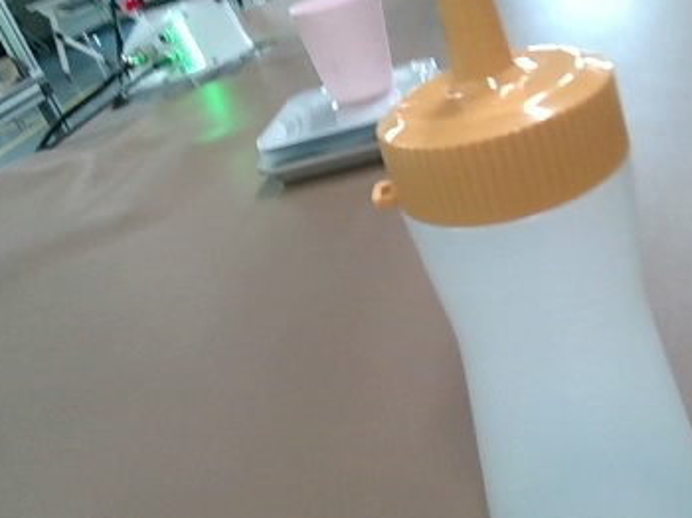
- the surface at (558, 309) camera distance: 0.157 meters
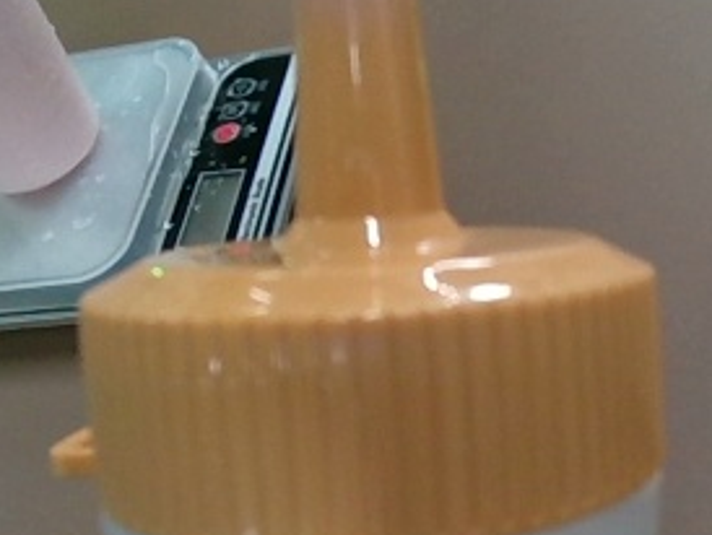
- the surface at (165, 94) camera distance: 0.473 meters
